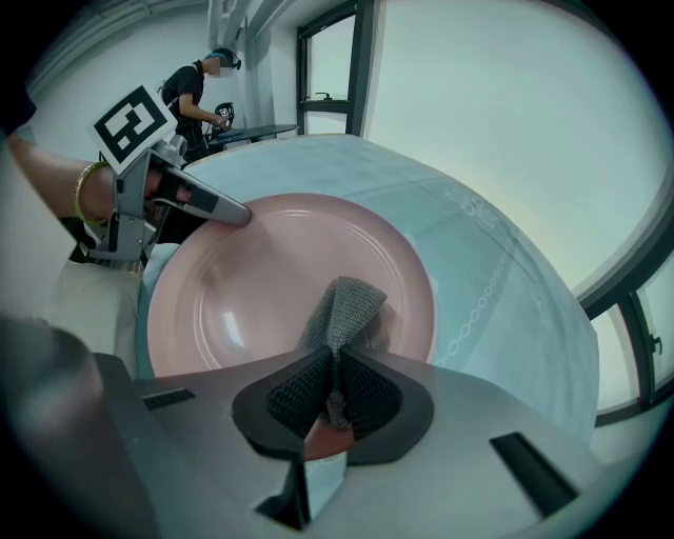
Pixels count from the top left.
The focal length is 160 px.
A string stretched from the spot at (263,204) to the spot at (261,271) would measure 88mm.
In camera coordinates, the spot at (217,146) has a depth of 1275mm.
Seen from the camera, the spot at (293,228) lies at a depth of 198mm.
